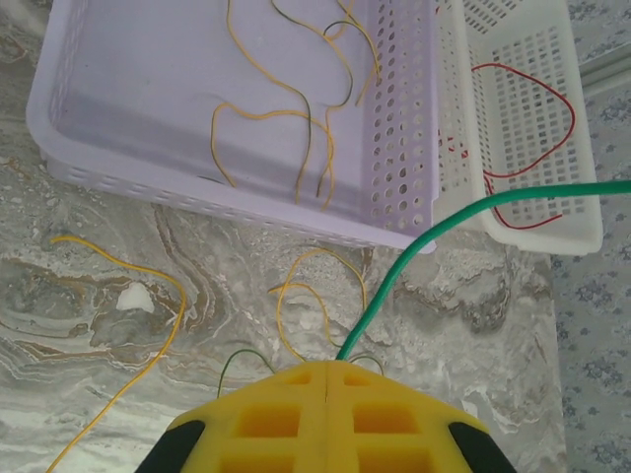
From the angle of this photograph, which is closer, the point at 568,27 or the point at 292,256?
the point at 292,256

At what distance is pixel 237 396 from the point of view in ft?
0.237

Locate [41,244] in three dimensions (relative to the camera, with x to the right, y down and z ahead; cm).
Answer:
(-15.3, 0.4, 21.1)

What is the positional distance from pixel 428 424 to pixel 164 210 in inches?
9.09

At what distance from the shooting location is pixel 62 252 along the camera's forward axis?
0.708 ft

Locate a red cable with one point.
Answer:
(573, 120)

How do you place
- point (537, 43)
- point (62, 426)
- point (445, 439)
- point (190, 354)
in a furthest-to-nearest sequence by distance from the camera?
point (537, 43) > point (190, 354) > point (62, 426) > point (445, 439)

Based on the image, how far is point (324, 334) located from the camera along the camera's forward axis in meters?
0.316

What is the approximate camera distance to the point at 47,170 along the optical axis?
0.704 ft

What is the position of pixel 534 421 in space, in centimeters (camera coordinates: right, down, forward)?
(27.6, 23.7, 49.2)

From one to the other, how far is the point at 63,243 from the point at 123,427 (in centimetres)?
11.1

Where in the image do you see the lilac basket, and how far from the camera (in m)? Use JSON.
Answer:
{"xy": [404, 148], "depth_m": 0.328}

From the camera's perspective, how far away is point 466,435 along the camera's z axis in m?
0.060

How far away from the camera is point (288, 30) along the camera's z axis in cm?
33.8

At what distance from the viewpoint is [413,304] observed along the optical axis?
1.269 ft

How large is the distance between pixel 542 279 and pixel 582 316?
4.49 inches

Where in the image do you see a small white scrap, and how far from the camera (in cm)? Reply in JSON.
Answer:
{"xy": [135, 298], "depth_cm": 23.5}

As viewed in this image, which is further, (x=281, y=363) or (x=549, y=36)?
(x=549, y=36)

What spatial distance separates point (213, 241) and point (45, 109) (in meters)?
0.136

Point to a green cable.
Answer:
[397, 267]

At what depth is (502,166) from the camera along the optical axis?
20.33 inches

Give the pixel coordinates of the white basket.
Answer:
(532,232)
